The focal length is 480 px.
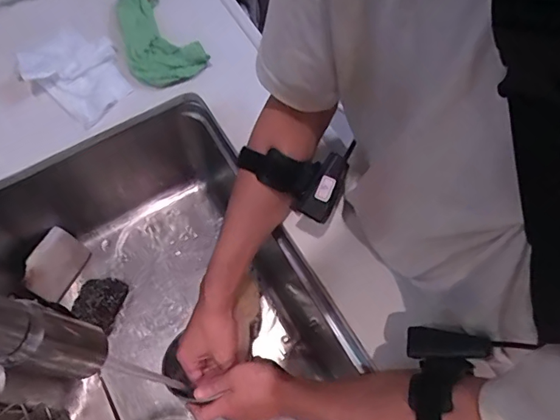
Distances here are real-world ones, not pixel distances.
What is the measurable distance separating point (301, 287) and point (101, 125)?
0.371m

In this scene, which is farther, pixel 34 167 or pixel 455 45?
pixel 34 167

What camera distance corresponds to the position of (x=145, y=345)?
2.289ft

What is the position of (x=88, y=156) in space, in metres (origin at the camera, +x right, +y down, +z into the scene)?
(-0.254, -0.071, 0.615)

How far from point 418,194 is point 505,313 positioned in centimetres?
13.8

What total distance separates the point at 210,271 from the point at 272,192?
0.113 metres

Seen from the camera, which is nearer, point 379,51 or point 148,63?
point 379,51

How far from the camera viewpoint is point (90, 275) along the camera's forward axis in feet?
2.370

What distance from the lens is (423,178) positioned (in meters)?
0.351

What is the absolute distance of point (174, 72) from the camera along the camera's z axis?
615 millimetres

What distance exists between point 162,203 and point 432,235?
496mm

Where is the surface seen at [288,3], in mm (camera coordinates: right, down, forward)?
(5, -155, 366)

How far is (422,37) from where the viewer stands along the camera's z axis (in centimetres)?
28.2

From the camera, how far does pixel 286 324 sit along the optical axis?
2.365 ft

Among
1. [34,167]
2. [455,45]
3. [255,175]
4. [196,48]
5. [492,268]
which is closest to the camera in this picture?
[455,45]

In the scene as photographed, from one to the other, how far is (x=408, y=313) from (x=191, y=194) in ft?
1.390

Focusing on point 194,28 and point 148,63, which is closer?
point 148,63

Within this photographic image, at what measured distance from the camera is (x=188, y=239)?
2.472 ft

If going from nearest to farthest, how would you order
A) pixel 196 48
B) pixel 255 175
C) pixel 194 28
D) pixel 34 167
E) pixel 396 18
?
pixel 396 18 → pixel 255 175 → pixel 34 167 → pixel 196 48 → pixel 194 28

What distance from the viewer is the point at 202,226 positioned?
772 mm

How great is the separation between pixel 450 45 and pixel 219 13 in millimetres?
992

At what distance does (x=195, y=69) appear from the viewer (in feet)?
2.056

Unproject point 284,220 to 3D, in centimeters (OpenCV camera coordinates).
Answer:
(0.4, 1.3, 54.6)
